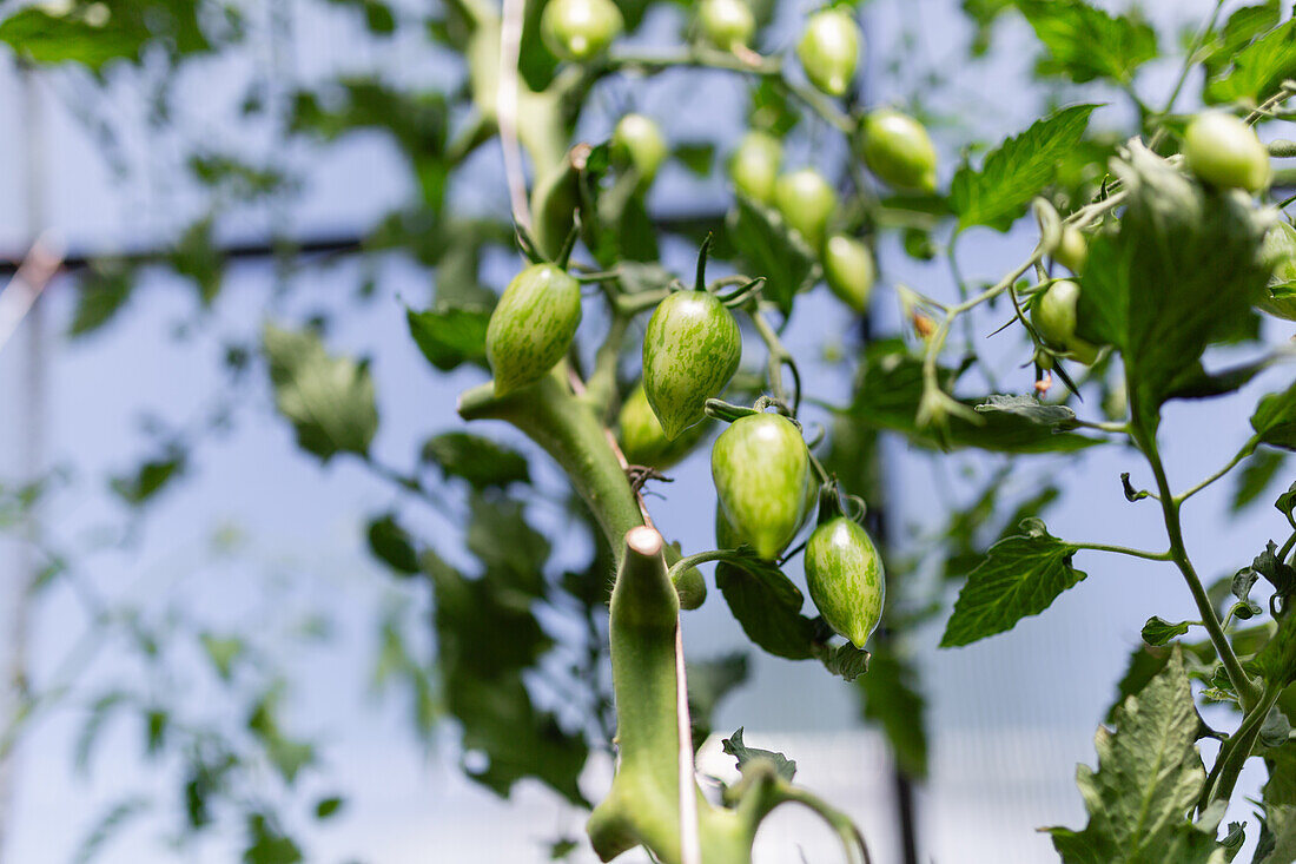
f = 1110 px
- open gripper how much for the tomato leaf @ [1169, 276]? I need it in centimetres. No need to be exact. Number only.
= 4
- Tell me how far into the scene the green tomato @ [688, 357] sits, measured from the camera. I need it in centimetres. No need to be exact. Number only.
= 30
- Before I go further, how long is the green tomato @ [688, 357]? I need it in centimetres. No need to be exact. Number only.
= 4
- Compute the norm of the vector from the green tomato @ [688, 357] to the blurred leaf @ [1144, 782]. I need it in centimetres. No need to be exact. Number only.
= 16
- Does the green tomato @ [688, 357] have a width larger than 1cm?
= yes
